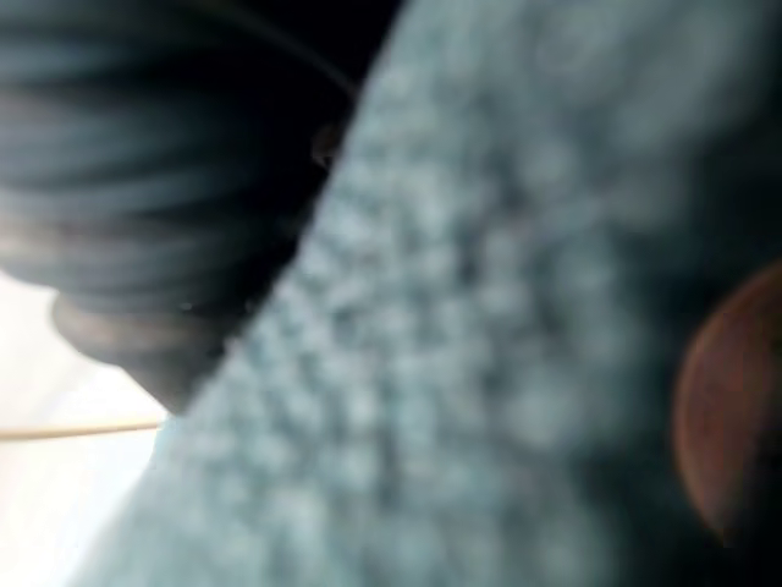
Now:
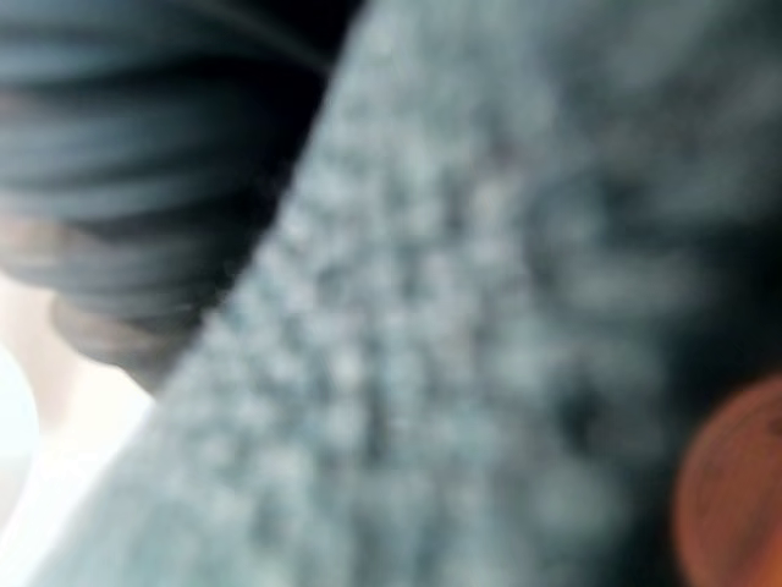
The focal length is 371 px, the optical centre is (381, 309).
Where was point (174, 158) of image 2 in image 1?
on the gripper
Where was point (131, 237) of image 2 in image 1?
on the gripper
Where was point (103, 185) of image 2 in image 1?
on the gripper
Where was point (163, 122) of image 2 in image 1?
on the gripper
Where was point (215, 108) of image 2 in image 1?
on the gripper
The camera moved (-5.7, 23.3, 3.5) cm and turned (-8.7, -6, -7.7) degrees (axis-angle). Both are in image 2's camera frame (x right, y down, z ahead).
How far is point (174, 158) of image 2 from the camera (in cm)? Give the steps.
Same point in image 1: it moves with the camera, so can't triangulate
Depth by eye ≈ 6.5 cm
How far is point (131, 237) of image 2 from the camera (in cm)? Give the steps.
Same point in image 1: it moves with the camera, so can't triangulate
Depth by eye ≈ 7.3 cm
